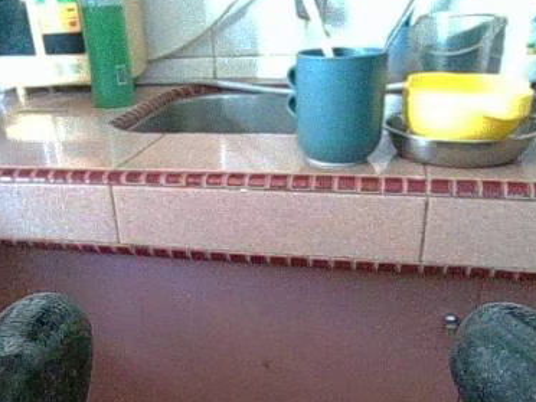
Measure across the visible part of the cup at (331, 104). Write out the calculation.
Physical span ≈ 7.8 cm
Edges: (293, 103), (384, 107)
Apparent span = √((384 - 293)² + (107 - 103)²) = 91 px
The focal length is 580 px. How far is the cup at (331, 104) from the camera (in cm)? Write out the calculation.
Depth = focal length · physical span / apparent span = 580 · 7.8 / 91 = 49.7 cm
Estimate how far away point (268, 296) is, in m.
0.610
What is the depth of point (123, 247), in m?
0.561
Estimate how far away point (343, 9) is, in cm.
91.6
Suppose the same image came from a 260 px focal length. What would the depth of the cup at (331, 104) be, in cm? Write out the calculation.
Depth = focal length · physical span / apparent span = 260 · 7.8 / 91 = 22.3 cm
